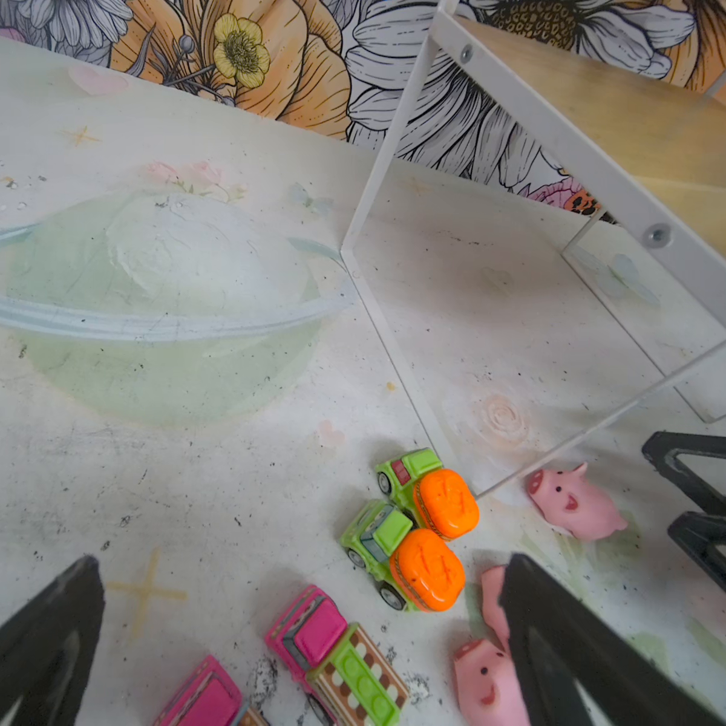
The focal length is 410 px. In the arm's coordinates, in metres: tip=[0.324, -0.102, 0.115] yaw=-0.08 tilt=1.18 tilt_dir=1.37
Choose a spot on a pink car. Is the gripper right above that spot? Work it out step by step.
Pink car: at (305, 633)
Spot straight below the gripper: (231, 644)
Error right in the picture: about 0.024 m
Error up in the picture: about 0.001 m
Picture right, in the arm's axes = (cos(yaw), sin(yaw)) = (cos(-0.08), sin(-0.08)) = (0.997, -0.080)
Picture up, in the arm's axes = (-sin(yaw), cos(yaw)) = (0.080, 0.997)
Move = error right * picture right + error up * picture up = 0.024 * (0.997, -0.080) + 0.001 * (0.080, 0.997) = (0.024, -0.001) m
New position = tip + move = (0.324, -0.102) + (0.024, -0.001) = (0.348, -0.103) m
Distance to move = sqrt(0.024^2 + (-0.001)^2) = 0.024 m
Lined up (within 0.02 m)? 0.024 >= 0.02, so no
